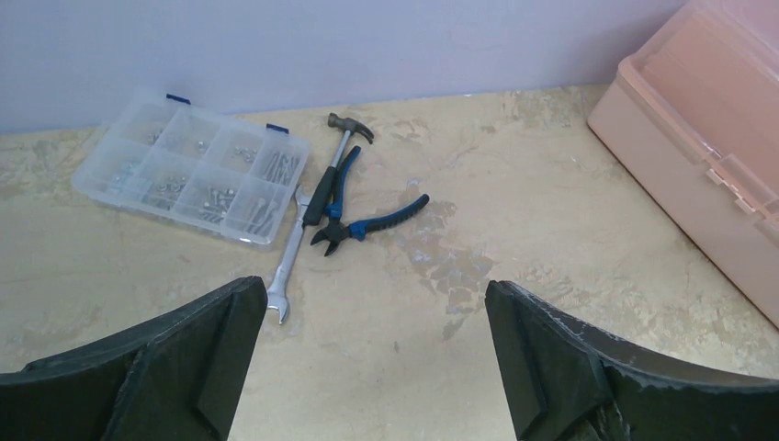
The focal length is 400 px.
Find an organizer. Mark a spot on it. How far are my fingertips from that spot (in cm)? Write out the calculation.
Where the fingertips would meet: pixel (374, 288), depth ≈ 14.8 cm
Organizer: pixel (187, 165), depth ≈ 41.7 cm
Ahead = object depth − fingertip depth = 41.7 − 14.8 = 26.9 cm
Right of the fingertips ≈ -21.3 cm
Down from the fingertips ≈ -8.6 cm
Distance = √(ahead² + right² + down²) = √(26.9² + (-21.3)² + (-8.6)²) = 35.4 cm
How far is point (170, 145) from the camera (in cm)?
42.4
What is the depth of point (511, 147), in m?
0.57
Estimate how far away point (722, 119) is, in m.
0.46
